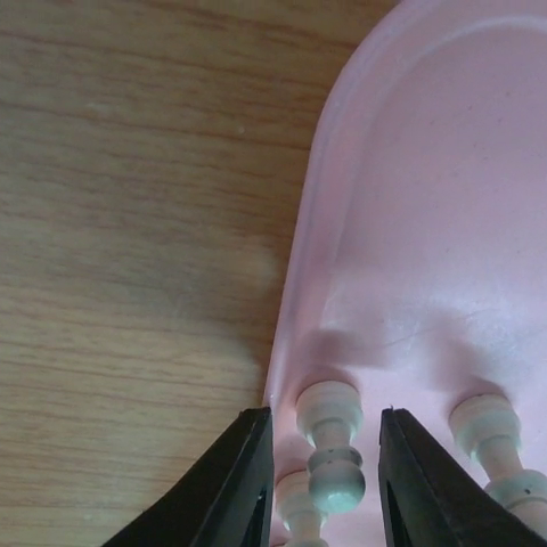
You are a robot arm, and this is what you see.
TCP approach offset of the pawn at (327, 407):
0.3 in
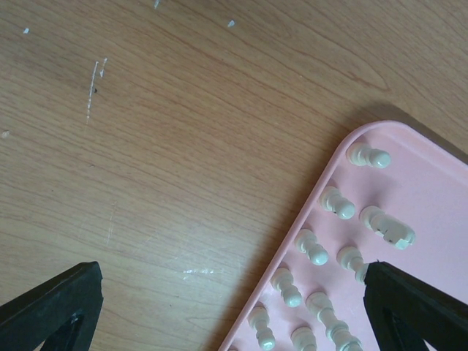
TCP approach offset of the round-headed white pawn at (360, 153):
3.8 in
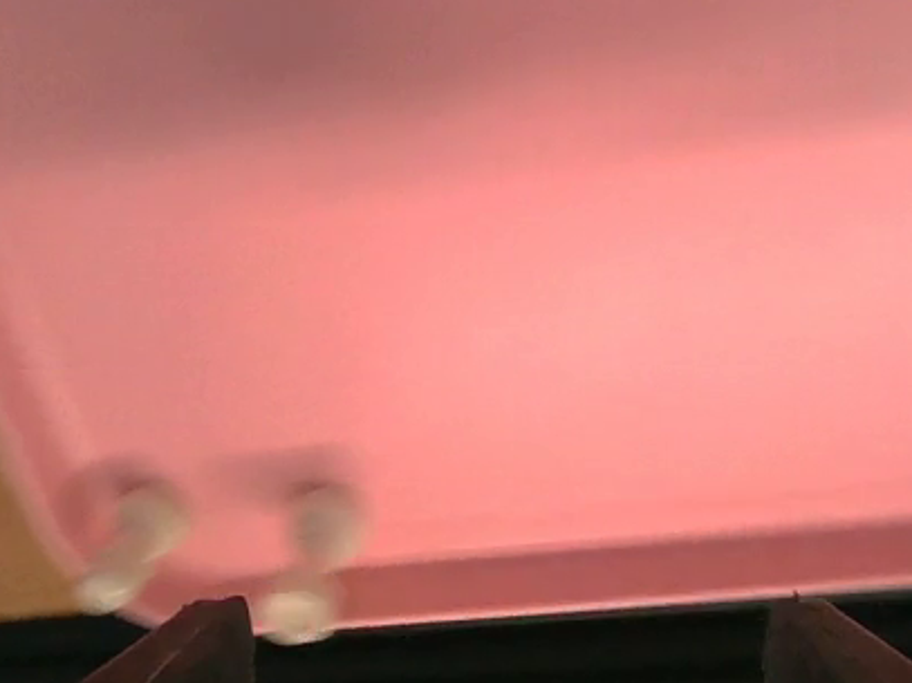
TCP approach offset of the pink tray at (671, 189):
3.2 in
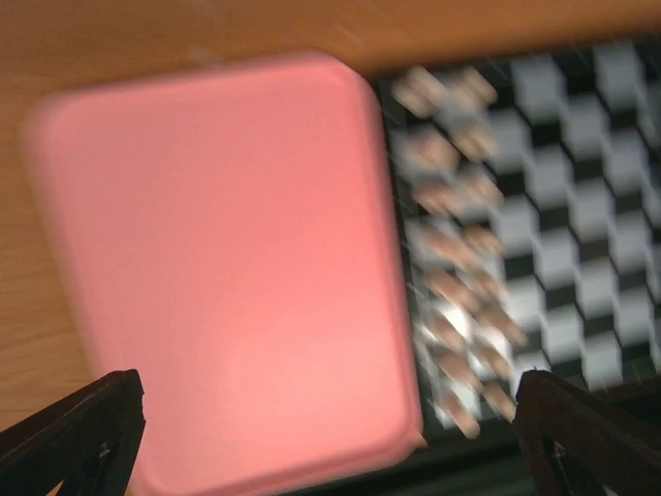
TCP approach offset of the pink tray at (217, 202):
7.9 in
